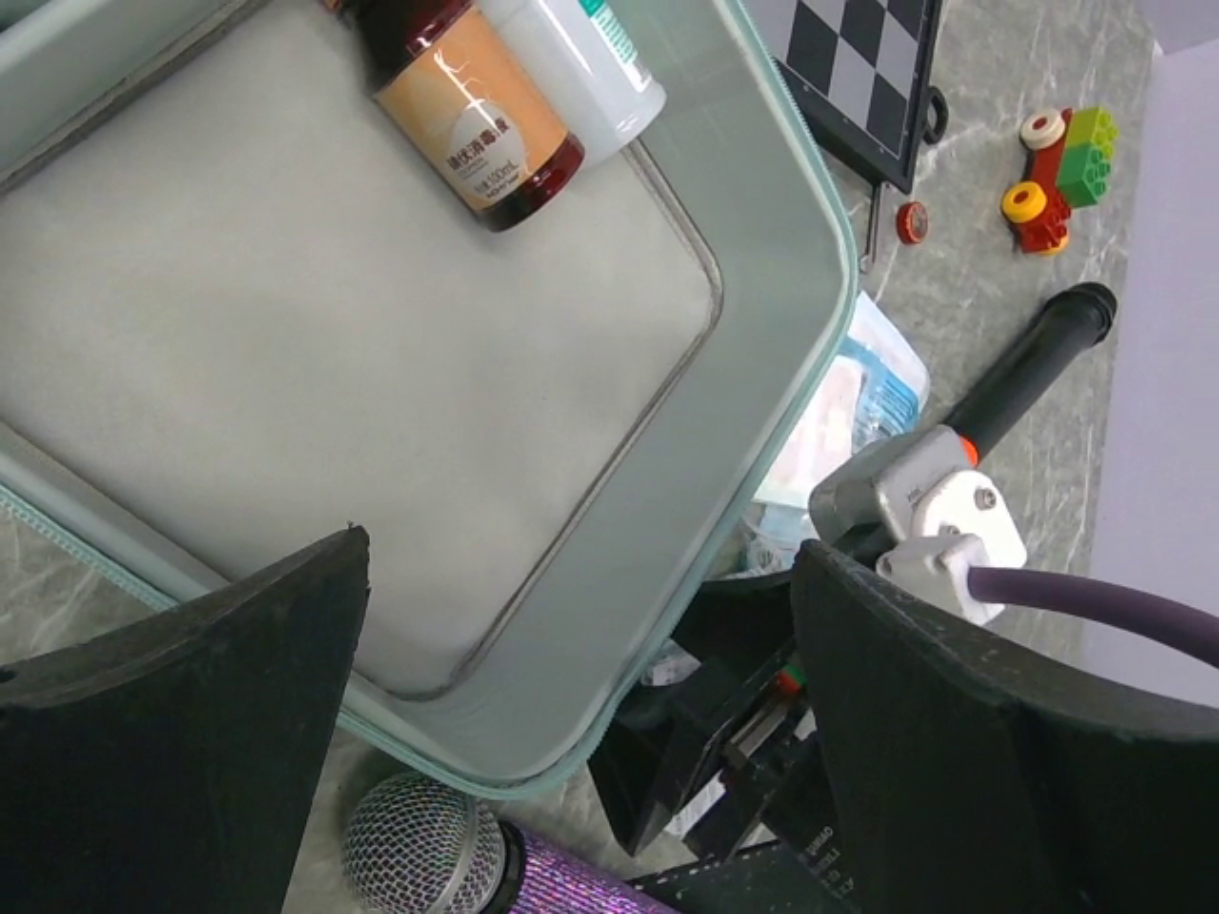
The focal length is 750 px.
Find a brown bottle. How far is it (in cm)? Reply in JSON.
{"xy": [446, 77], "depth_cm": 23.0}
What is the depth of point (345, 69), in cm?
24.8
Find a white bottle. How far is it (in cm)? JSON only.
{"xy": [574, 46], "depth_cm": 25.4}
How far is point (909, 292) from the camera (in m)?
0.479
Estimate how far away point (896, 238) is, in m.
0.466
